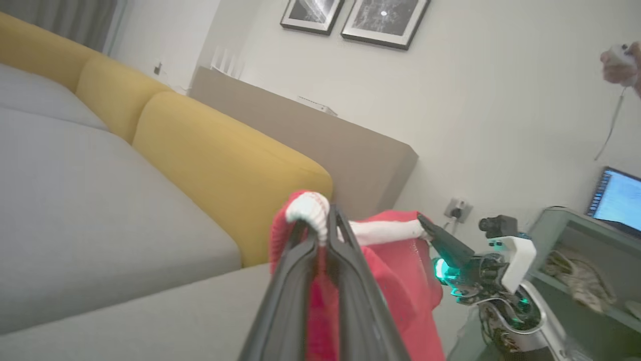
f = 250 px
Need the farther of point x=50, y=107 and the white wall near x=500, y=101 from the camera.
point x=50, y=107
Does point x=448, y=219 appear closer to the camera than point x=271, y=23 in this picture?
yes
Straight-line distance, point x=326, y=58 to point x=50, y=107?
1.455 m
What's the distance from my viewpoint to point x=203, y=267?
0.668 m
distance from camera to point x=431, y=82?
1.111 m
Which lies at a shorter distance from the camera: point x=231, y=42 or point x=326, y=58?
point x=326, y=58
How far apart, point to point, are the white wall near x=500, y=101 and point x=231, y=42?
1.713 m
